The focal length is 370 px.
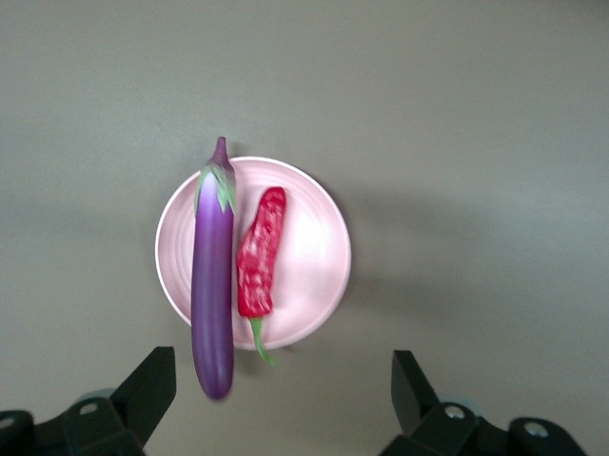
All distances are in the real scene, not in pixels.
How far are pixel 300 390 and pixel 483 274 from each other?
243mm

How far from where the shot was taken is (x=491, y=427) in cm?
10.7

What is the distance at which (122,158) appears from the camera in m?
0.388

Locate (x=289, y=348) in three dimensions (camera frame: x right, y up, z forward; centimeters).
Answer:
(-2.0, -13.1, 41.4)

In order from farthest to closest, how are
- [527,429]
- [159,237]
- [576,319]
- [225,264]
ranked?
[576,319]
[159,237]
[225,264]
[527,429]

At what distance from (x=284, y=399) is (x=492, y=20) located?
45.9 centimetres

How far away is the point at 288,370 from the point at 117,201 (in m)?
0.264

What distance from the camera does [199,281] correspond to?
33.9 centimetres

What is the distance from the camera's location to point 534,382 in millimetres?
414

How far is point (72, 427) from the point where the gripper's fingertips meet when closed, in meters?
0.086

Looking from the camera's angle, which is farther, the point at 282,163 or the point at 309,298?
the point at 309,298

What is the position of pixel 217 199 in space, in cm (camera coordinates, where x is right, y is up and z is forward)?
(-8.2, 2.9, 33.6)

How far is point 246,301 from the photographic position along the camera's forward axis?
1.190 ft

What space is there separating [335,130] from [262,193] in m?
0.100

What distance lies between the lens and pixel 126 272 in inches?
15.92

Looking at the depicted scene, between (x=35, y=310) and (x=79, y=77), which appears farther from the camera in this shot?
(x=35, y=310)

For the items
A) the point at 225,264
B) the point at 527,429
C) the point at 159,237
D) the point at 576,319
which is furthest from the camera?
the point at 576,319

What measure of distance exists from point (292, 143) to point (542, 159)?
0.858 ft

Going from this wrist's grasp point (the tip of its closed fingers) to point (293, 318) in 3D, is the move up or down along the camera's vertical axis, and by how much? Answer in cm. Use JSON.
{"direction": "down", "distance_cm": 3.1}

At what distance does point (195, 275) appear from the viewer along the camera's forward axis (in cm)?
34.2

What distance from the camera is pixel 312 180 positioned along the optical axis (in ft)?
1.189

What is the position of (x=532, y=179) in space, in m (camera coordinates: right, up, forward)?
(0.236, 0.056, 0.384)

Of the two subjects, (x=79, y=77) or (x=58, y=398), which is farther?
(x=58, y=398)

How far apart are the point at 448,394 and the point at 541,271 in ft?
0.565

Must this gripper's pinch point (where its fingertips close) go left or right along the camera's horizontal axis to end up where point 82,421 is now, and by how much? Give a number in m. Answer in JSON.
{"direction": "left", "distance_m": 0.050}

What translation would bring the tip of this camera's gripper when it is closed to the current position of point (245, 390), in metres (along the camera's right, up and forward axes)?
(-0.061, -0.120, 0.257)

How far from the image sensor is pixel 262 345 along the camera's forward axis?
0.384m
